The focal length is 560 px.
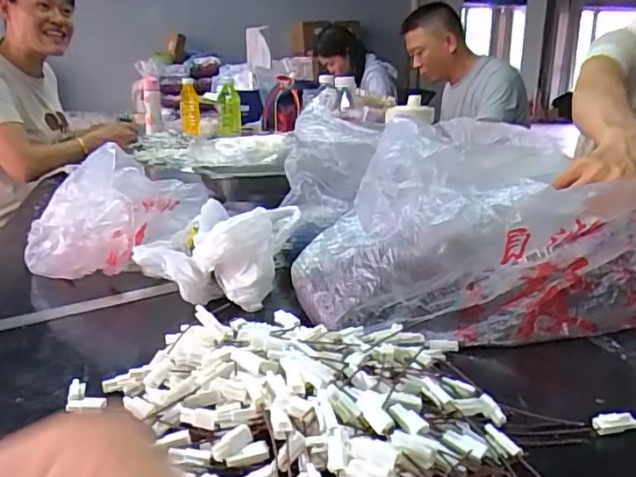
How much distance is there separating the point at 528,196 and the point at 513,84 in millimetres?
1568

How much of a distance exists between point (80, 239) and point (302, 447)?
1.295 feet

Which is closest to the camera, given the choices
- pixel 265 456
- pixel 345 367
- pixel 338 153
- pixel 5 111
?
pixel 265 456

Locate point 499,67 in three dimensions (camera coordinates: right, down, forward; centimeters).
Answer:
(65.6, -62.0, 204.0)

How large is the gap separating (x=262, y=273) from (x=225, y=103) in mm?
1794

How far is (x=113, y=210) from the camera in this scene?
2.089 feet

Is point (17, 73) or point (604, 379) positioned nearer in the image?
point (604, 379)

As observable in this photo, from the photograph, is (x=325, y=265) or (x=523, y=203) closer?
(x=523, y=203)

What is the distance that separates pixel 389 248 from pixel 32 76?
1.709 meters

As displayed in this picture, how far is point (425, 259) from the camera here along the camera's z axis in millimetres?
495

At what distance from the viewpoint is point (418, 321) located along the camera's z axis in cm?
50.3

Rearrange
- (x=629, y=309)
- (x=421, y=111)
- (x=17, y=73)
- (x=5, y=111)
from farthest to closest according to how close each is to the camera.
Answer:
(x=17, y=73), (x=5, y=111), (x=421, y=111), (x=629, y=309)

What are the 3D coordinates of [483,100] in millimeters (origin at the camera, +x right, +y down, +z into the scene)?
(631, -526, 2146)

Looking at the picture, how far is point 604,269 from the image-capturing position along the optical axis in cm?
54.3

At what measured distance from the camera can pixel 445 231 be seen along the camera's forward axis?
0.492 m

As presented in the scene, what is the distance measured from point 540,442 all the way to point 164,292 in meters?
0.423

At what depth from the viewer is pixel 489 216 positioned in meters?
0.490

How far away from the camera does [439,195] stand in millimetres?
513

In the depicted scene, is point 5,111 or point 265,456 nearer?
point 265,456

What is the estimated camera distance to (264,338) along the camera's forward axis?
16.54 inches

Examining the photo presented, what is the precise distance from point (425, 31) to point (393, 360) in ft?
5.634

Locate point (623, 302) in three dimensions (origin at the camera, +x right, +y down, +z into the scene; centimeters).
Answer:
(29.0, 6.1, 53.9)

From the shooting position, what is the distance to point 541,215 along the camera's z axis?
501mm
